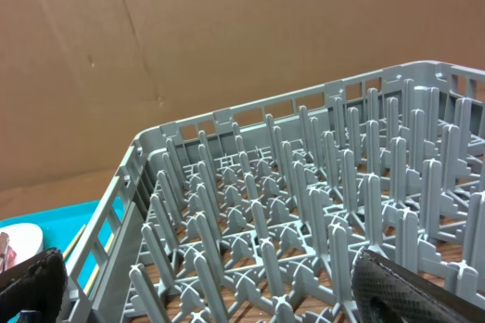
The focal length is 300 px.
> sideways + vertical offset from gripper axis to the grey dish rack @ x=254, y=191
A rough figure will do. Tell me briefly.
Shift 6cm to the right and 13cm down.
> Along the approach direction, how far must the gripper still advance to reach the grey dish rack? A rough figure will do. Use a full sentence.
The approach-axis offset between the TCP and the grey dish rack is 26cm.
